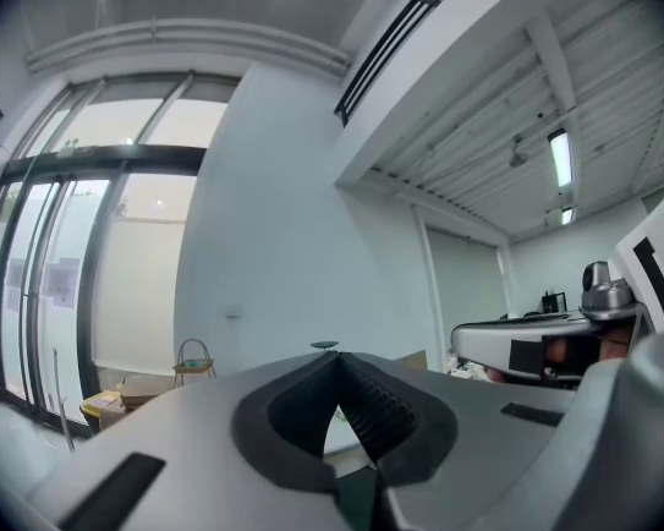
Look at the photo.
Let me know whether pixel (x=230, y=140) is farther from the camera than 2 m. Write 1 for yes and 0 for no.

0

Quick sanity check: pixel (x=207, y=272) more than 0.5 m out from the camera? Write 1 for yes and 0 for no.

1

From the viewpoint of this shot, is pixel (x=451, y=137) under 0.6 m away? Write 1 for yes and 0 for no.

0

Distance, pixel (x=230, y=140) to pixel (x=190, y=362) in m?

I'd say 1.73 m.

